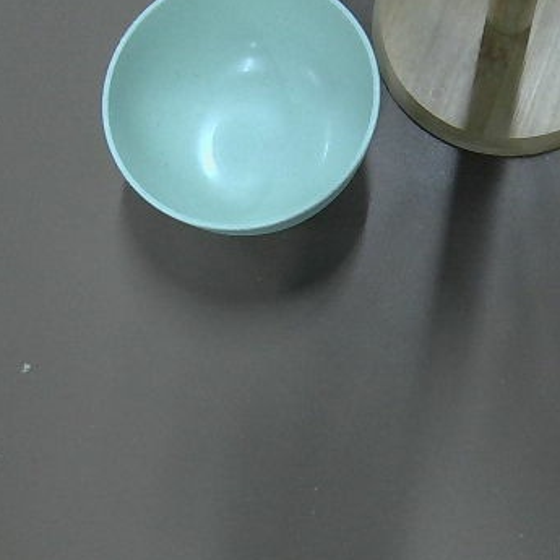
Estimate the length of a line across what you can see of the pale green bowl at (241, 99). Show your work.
Actual size ≈ 13.3 cm
Opposite edges: (103, 102), (379, 102)
Size in the image = 379 - 103 = 276 px
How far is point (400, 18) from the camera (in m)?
0.407
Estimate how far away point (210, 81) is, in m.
0.402
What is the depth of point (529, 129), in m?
0.392
